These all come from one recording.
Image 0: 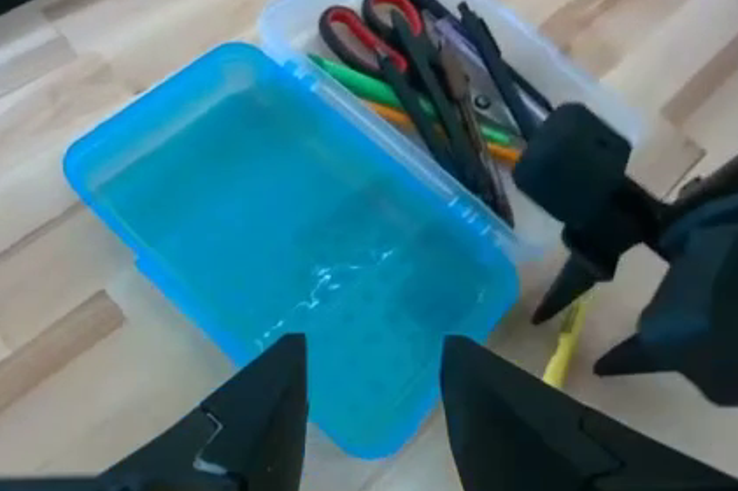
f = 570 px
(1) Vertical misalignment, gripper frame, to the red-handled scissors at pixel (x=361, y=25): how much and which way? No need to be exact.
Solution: Up by 7 cm
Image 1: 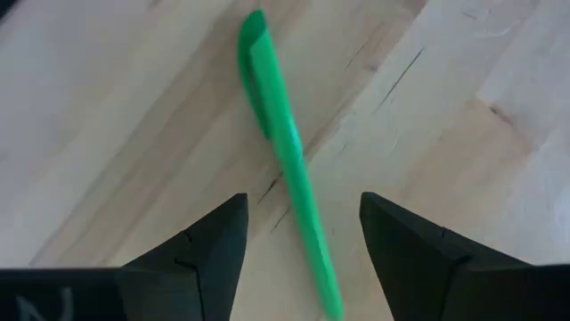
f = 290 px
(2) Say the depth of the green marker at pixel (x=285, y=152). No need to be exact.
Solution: Approx. 13 cm
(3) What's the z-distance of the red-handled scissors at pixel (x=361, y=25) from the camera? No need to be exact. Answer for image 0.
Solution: Approx. 39 cm
